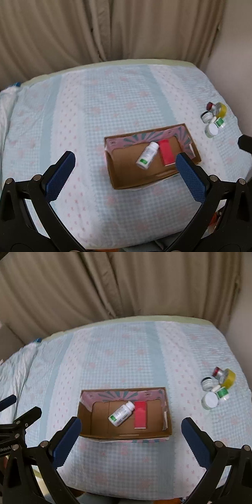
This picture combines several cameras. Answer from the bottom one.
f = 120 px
- 3D dist the white pill bottle near (122, 414) to the bed near (122, 345): 384 mm
- the white pill bottle near (122, 414) width: 50 mm
- the red flat box near (140, 414) len: 105 mm
